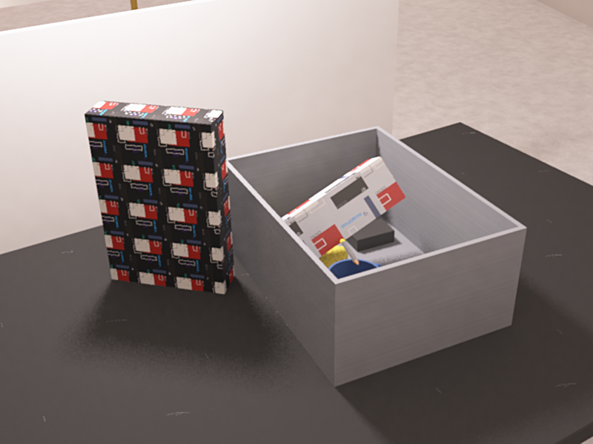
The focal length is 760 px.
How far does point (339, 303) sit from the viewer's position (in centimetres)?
96.4

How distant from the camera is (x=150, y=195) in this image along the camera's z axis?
115.8cm

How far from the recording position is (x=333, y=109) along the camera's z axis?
1.932 meters

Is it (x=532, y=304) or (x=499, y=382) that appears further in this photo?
(x=532, y=304)

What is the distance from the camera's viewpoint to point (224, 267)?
1.204m

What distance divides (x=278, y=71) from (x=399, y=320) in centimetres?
92.8

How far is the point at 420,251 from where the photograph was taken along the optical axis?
1314 millimetres

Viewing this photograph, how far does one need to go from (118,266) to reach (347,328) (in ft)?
1.447

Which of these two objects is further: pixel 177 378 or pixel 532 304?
pixel 532 304

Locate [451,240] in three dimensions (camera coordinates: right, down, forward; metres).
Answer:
(0.248, 0.030, 1.224)

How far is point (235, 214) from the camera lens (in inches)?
49.57

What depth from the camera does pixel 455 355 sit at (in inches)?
42.67

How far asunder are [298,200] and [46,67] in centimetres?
58.4

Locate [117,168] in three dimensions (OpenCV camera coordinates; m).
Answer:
(-0.269, -0.081, 1.147)

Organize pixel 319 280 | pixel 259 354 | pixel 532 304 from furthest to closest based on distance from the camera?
pixel 532 304 → pixel 259 354 → pixel 319 280

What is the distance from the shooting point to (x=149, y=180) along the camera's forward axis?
1145 mm

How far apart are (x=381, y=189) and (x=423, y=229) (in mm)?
136

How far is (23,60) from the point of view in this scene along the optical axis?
1477 millimetres

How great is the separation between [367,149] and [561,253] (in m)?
0.381

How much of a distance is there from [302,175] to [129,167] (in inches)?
12.84

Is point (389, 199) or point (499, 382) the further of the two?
point (389, 199)

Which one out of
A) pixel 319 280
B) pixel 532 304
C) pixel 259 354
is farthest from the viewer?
pixel 532 304

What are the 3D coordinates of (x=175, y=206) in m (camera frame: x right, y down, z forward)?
(-0.184, -0.024, 1.157)
